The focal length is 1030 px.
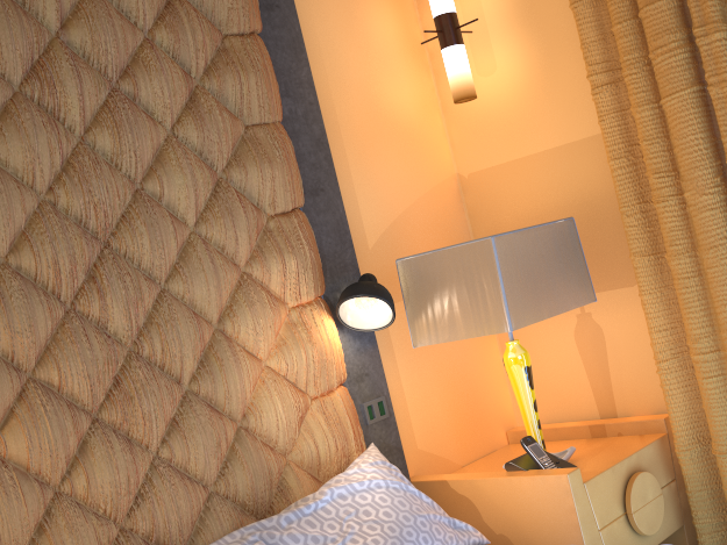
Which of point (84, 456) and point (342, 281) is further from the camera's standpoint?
point (342, 281)

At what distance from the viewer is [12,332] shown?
2579 millimetres

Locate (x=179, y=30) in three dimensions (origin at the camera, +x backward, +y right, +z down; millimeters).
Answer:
(-3089, -547, -722)

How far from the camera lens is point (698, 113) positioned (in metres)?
3.09

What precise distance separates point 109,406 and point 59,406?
147 millimetres

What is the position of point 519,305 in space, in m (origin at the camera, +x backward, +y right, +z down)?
(-3.14, 0.48, 0.10)

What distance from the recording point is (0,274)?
261 cm

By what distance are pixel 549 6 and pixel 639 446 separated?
1.56m

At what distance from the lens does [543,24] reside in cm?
365

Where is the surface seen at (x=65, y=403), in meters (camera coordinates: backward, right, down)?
(-2.66, -0.75, 0.33)

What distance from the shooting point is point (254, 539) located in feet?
9.43

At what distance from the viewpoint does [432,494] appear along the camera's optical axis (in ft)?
11.3

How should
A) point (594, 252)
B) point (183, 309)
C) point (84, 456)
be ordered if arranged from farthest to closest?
1. point (594, 252)
2. point (183, 309)
3. point (84, 456)

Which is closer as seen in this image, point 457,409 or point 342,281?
point 342,281

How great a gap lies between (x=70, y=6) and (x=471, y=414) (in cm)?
201

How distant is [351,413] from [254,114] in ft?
3.28

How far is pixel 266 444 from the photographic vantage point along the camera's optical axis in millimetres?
3095

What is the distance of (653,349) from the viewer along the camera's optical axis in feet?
11.0

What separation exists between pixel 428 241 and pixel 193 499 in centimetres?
143

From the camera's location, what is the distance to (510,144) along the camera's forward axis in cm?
384

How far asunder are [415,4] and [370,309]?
4.54 ft

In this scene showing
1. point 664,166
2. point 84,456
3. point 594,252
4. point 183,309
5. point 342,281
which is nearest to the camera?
point 84,456

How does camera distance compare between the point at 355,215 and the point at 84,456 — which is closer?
the point at 84,456
